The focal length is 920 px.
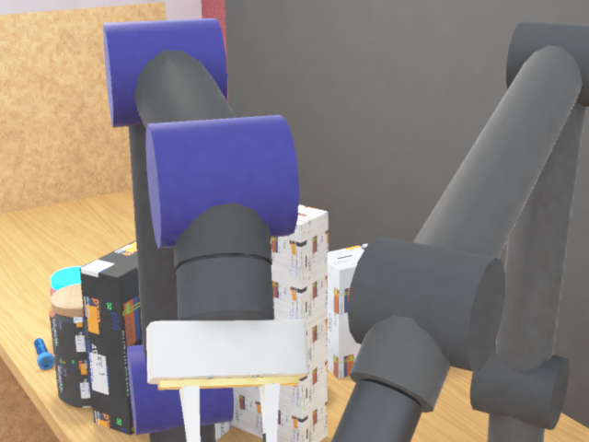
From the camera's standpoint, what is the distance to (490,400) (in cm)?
99.9

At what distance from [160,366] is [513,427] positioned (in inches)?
19.48

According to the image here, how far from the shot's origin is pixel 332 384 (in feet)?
4.325

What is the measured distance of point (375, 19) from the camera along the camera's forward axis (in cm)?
170.7

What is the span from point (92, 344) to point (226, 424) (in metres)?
0.202

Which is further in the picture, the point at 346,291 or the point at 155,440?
the point at 346,291

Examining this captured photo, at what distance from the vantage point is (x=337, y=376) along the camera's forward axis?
4.370 feet

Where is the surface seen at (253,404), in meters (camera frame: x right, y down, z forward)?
(-0.052, 0.235, 1.182)

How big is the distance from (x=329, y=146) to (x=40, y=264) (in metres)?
0.625

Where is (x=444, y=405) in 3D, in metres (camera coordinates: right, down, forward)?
(0.205, 0.252, 1.262)

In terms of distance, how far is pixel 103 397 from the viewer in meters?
1.203

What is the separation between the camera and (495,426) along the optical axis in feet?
3.352

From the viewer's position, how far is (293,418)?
1.145 meters

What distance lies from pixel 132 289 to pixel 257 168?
50.6cm

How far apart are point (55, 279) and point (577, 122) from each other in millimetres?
816

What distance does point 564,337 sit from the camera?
1.453m

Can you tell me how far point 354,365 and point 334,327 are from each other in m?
0.686

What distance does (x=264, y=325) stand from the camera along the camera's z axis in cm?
69.2

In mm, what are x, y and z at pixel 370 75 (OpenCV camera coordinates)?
(144, -275, 1755)
